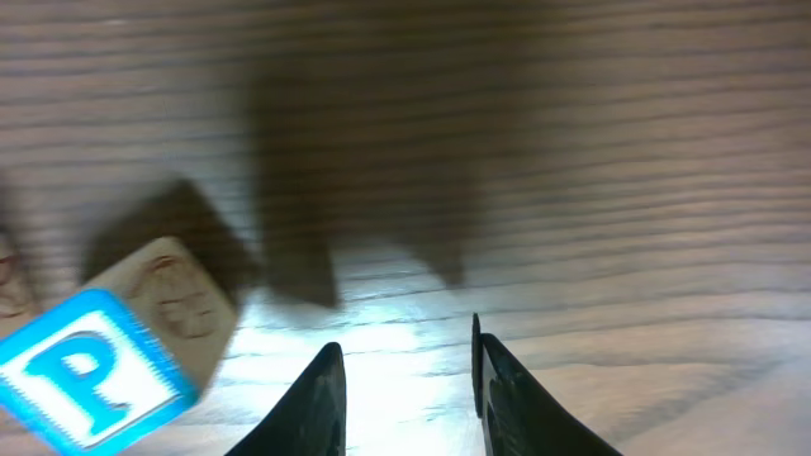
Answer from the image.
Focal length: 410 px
1. Sideways move to line up with the cube located at (96, 386), please. Report lengths in centimetres. Answer in JSON. Count left as positive.
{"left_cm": 5.7}
2. What distance is the cube located at (96, 386) from the camera at, in centimetres? Answer in JSON.
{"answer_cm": 7.6}
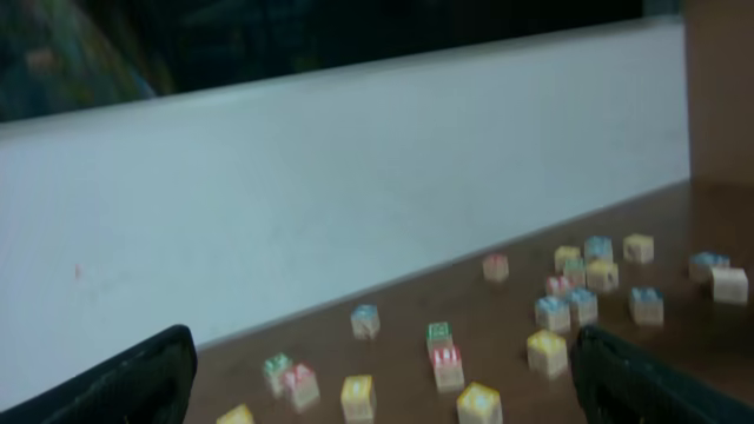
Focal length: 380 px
3. Sideways move to line up with the picture cube located at (550, 307), please. Report lengths in centimetres. Answer in JSON. Positive means left.
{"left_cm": -21.0}
4. What distance is the picture cube located at (550, 307) from the camera at, in centimetres? Answer in JSON.
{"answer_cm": 46.8}
